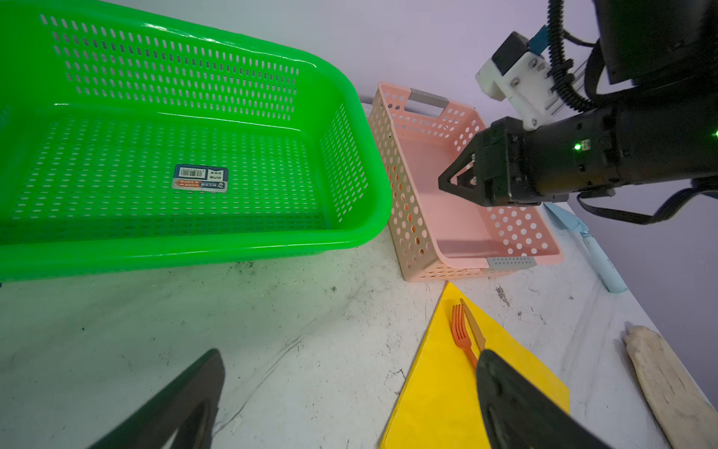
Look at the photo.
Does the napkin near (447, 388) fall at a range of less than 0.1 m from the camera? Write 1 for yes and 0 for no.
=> 0
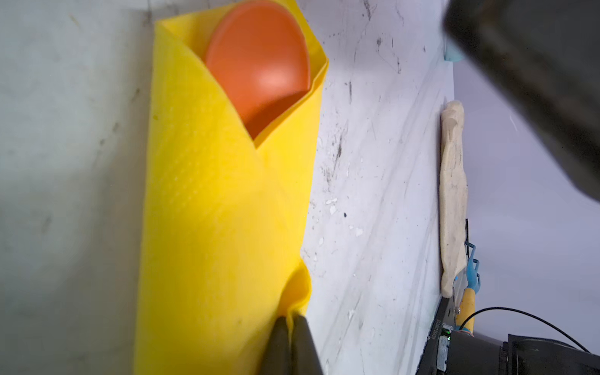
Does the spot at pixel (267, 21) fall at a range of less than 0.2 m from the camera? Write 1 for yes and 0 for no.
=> 1
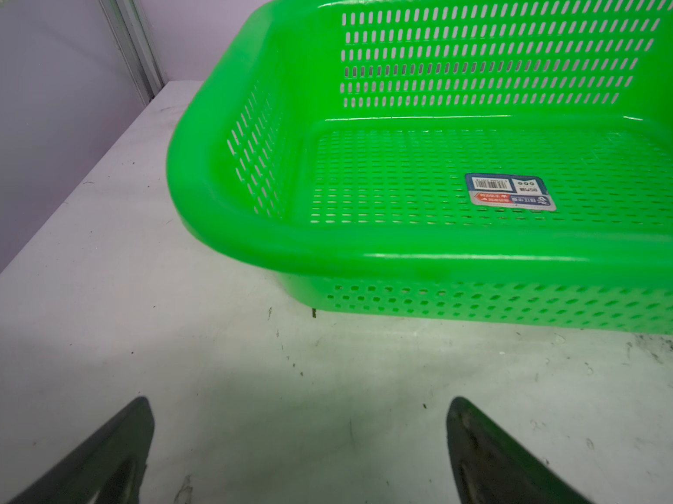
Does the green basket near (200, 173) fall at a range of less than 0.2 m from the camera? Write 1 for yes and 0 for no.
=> 1
